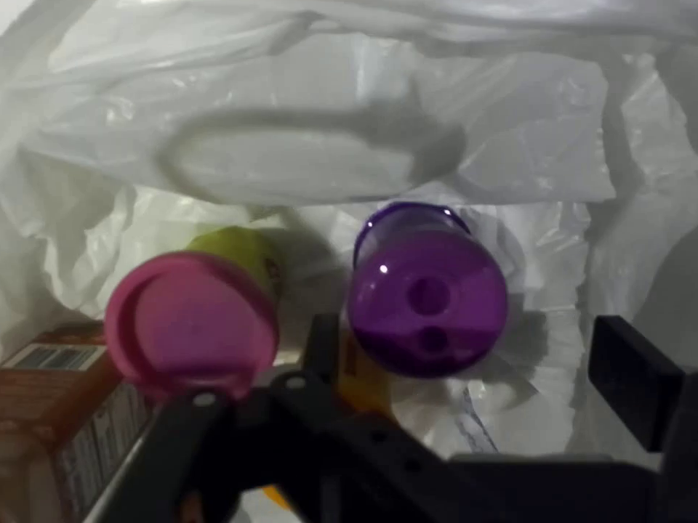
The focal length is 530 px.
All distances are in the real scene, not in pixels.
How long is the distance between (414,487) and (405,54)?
11.9cm

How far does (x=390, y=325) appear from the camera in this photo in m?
0.148

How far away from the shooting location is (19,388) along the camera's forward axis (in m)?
0.173

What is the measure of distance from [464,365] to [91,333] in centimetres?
14.3

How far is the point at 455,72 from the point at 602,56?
0.134ft

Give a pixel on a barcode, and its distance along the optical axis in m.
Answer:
(55, 357), 0.192 m

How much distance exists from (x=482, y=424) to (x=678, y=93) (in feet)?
0.462

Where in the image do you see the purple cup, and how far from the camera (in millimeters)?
[427,309], 146 millimeters

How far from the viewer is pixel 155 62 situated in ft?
0.499

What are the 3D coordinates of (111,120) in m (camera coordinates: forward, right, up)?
(0.151, -0.066, 0.039)

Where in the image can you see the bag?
[532,137]

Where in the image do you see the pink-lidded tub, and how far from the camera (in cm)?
(191, 324), 16.1 cm

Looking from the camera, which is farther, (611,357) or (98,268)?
(98,268)

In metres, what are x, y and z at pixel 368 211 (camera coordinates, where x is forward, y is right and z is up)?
(0.194, 0.007, 0.018)

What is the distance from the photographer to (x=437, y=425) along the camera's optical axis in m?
0.218

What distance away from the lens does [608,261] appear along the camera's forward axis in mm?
188

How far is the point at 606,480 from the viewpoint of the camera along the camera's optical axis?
0.089 meters

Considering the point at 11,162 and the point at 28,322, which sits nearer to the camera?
the point at 11,162

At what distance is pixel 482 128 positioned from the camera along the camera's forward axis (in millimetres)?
158

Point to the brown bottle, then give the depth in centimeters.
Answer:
(17, 407), 16.4 centimeters

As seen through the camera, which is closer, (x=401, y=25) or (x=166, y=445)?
(x=166, y=445)

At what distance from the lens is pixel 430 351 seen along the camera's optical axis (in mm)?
150
